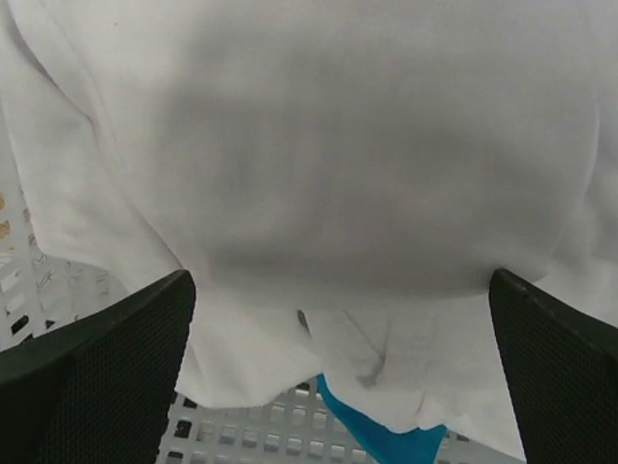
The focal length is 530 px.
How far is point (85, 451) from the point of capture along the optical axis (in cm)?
9.1

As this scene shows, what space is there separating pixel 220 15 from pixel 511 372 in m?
0.111

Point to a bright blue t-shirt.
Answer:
[388, 440]

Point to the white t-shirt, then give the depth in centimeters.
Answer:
(358, 111), 13.1 centimeters

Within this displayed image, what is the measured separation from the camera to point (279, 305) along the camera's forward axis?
0.169 metres

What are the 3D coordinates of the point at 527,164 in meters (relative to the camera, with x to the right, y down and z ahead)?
(0.057, -0.018, 0.133)

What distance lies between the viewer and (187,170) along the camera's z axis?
0.147 metres

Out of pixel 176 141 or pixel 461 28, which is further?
pixel 176 141

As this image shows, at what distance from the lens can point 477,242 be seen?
0.146 metres

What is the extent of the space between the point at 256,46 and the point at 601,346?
0.320 feet

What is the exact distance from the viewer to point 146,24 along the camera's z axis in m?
0.130

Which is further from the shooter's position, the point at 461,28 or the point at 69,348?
the point at 461,28

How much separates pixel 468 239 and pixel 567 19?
0.061 m

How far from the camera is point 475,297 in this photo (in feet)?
0.527

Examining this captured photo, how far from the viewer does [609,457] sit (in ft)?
0.260

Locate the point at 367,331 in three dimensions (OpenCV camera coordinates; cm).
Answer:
(2.0, 3.3, 17.5)

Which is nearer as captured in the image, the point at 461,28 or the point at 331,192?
the point at 461,28

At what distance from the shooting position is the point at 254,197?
14.9 centimetres

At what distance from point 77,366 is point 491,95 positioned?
106mm
